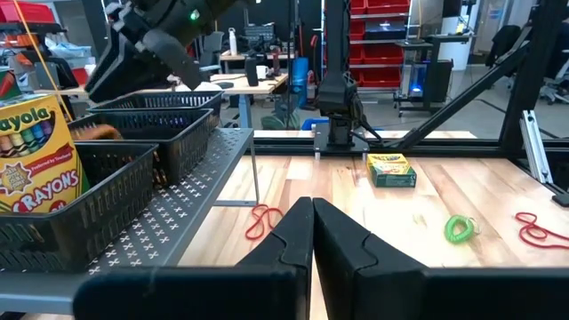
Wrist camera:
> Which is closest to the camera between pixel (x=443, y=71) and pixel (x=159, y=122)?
pixel (x=159, y=122)
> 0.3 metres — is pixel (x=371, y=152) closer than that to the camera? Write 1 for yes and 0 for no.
0
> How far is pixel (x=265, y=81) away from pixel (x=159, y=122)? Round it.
1.8 metres
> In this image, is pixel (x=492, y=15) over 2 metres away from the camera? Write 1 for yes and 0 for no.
1
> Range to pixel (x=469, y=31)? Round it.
3.3 metres
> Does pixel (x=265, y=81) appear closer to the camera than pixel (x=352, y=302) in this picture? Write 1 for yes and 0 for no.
0
